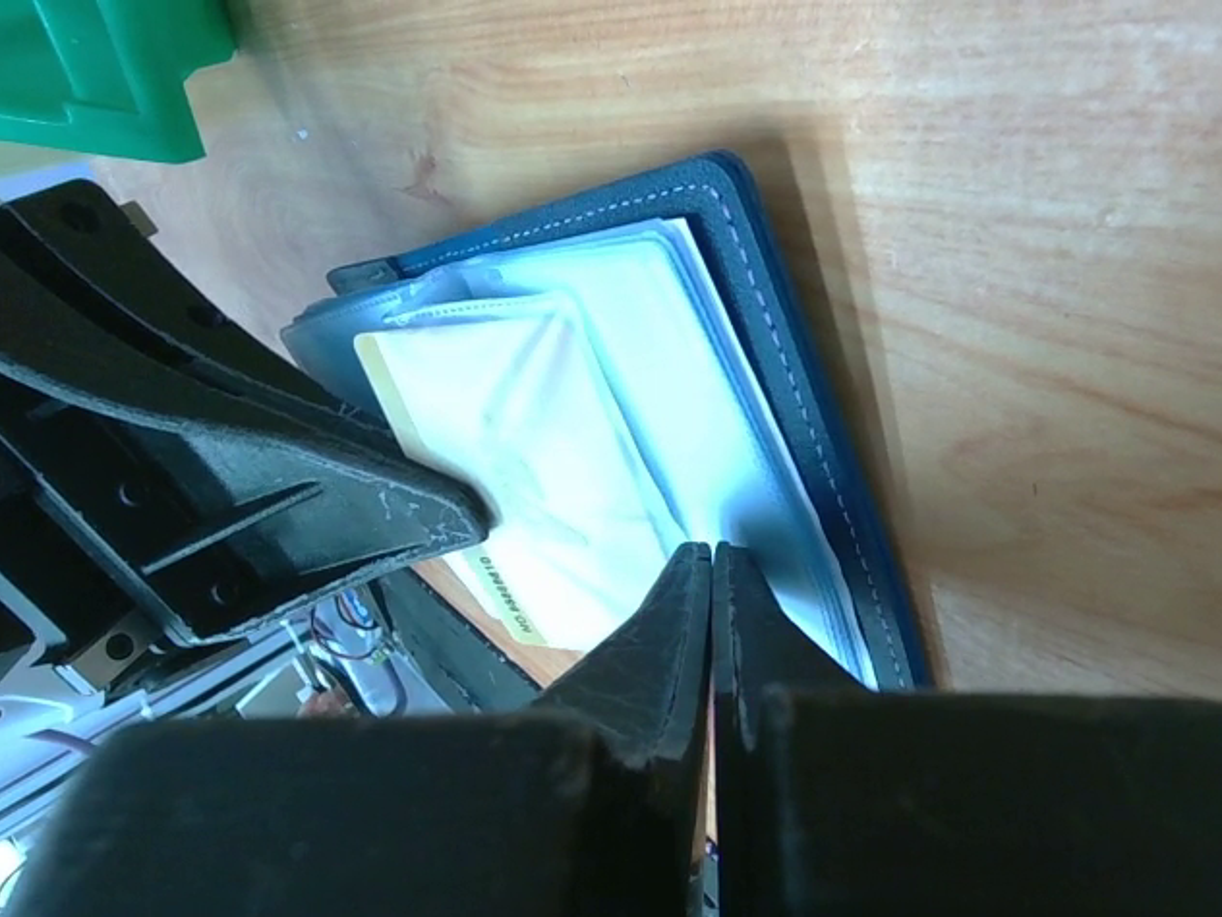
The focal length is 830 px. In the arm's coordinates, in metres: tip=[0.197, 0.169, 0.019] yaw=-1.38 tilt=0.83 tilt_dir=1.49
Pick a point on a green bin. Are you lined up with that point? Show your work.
Green bin: pixel (64, 72)
Going straight down, the gripper lands at: (736, 523)
Gap right in the picture ≈ -0.205 m
Gap up in the picture ≈ 0.054 m
Picture right, in the arm's axes = (cos(yaw), sin(yaw)) = (cos(-1.38), sin(-1.38)) = (0.190, -0.982)
Picture up, in the arm's axes = (-sin(yaw), cos(yaw)) = (0.982, 0.190)
Move = gap right × picture right + gap up × picture up = -0.205 × (0.190, -0.982) + 0.054 × (0.982, 0.190) = (0.014, 0.212) m
New position = tip + move = (0.197, 0.169) + (0.014, 0.212) = (0.211, 0.381) m
Length of the move = √(0.014² + 0.212²) = 0.212 m
Lined up (within 0.02 m)? 0.212 ≥ 0.02, so no
